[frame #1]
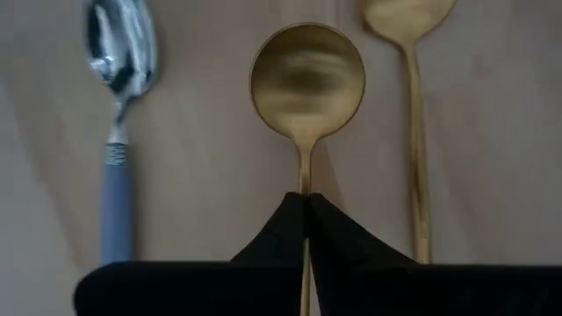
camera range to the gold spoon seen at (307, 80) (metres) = 0.10
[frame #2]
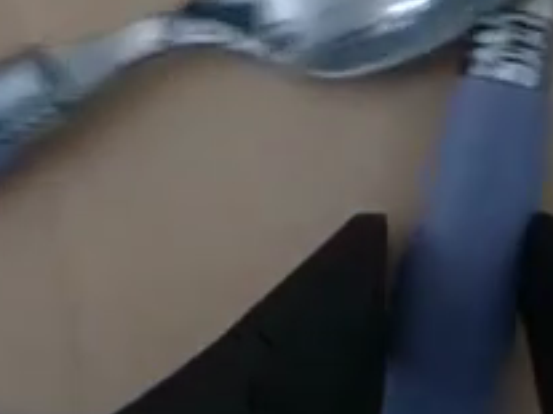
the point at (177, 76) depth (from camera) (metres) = 0.10
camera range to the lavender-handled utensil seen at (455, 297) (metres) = 0.09
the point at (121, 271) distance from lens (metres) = 0.11
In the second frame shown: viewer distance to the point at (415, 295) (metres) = 0.09
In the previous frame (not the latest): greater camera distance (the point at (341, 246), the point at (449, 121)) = point at (449, 121)
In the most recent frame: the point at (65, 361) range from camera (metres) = 0.11
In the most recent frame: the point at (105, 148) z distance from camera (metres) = 0.10
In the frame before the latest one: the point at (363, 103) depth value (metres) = 0.13
